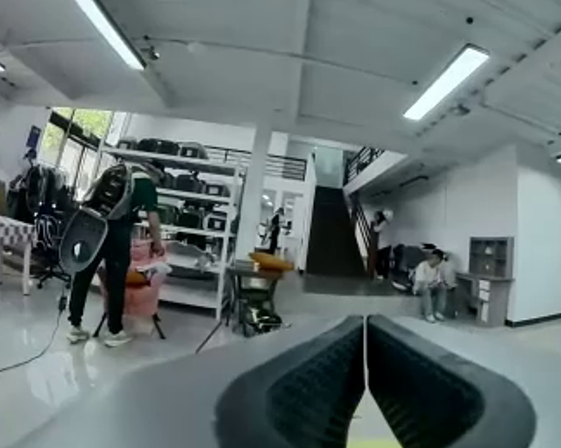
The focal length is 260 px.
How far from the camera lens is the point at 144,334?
2432 mm

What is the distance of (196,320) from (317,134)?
293.3cm

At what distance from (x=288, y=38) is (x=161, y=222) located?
8.300 feet

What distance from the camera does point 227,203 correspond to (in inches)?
132.48

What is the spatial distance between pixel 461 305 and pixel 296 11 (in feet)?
14.49

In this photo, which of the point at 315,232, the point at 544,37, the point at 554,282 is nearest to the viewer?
the point at 544,37

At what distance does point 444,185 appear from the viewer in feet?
14.48

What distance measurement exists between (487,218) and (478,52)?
118.91 inches

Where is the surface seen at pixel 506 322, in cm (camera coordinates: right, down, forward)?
(295.6, 150.4, 263.2)

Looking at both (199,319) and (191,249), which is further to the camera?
(191,249)

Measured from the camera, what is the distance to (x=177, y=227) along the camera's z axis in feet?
10.66

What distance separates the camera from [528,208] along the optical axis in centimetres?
259.8

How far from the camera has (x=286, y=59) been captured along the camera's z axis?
2241mm

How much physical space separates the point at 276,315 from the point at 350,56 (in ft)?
9.27

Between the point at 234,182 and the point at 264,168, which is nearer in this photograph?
the point at 234,182

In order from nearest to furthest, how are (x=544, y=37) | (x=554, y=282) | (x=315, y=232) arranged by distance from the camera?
1. (x=544, y=37)
2. (x=554, y=282)
3. (x=315, y=232)

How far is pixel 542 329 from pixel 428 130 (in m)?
3.34

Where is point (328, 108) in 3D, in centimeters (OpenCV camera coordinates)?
(59.3, -158.4, 330.9)

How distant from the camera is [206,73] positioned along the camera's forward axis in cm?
295.5

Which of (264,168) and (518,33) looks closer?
(518,33)

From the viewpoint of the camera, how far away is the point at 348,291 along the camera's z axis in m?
4.01

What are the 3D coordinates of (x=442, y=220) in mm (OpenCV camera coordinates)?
(3095, -4, 4398)

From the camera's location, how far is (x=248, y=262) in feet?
11.37
